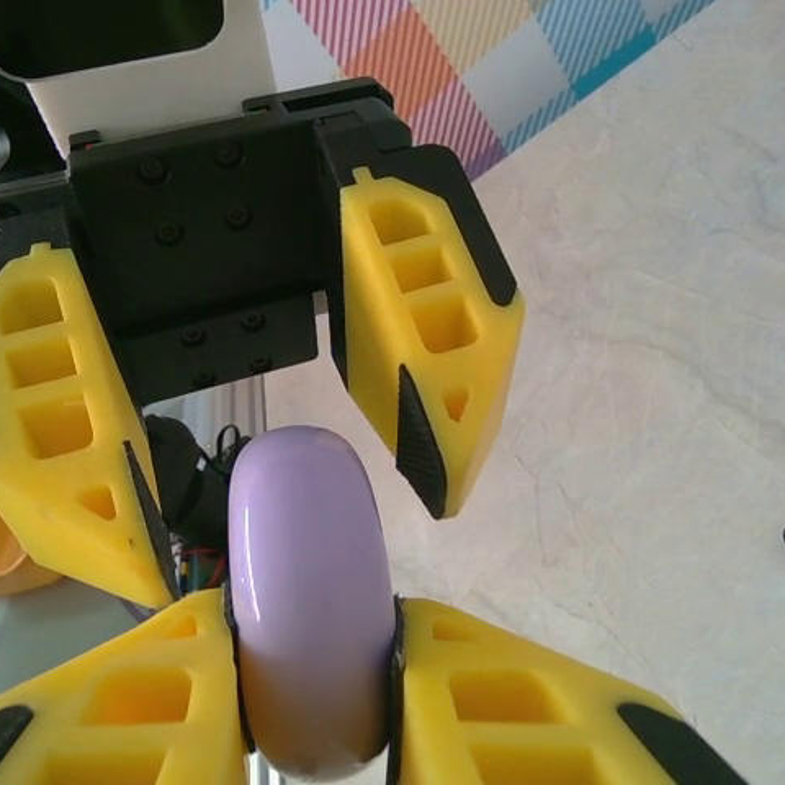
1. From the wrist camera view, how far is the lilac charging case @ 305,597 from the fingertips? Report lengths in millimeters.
Distance is 23 mm.
